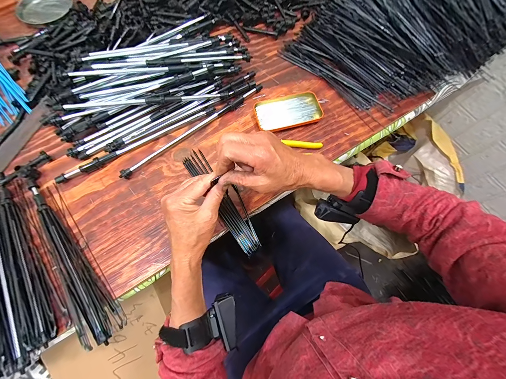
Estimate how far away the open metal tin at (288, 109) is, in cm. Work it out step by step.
Edges: (256, 119), (320, 105)
Actual span ≈ 14.6 cm
Span in pixels = √((320 - 256)² + (119 - 105)²) = 66 px
Focal length ≈ 230 px
Distance from the camera = focal length · actual span / span in pixels = 230 · 14.6 / 66 = 50.9 cm
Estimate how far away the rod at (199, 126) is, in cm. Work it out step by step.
Edges: (120, 177), (262, 88)
Actual span ≈ 36.2 cm
Span in pixels = √((262 - 120)² + (177 - 88)²) = 168 px
Distance from the camera = focal length · actual span / span in pixels = 230 · 36.2 / 168 = 49.6 cm
